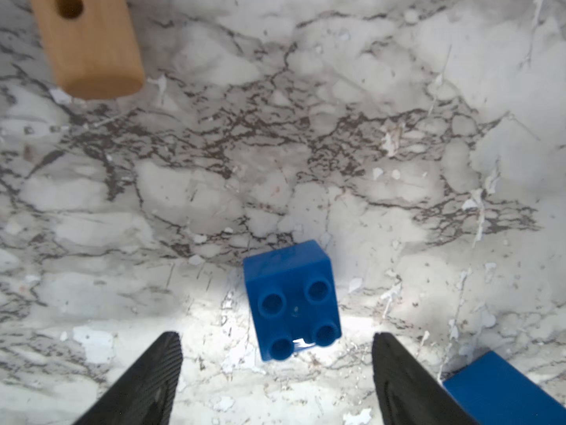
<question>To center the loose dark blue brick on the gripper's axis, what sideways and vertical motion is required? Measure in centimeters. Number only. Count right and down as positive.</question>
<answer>[0.6, -1.5]</answer>
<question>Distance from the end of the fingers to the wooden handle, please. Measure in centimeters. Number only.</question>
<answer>10.7</answer>
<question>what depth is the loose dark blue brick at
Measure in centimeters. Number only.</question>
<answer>9.2</answer>
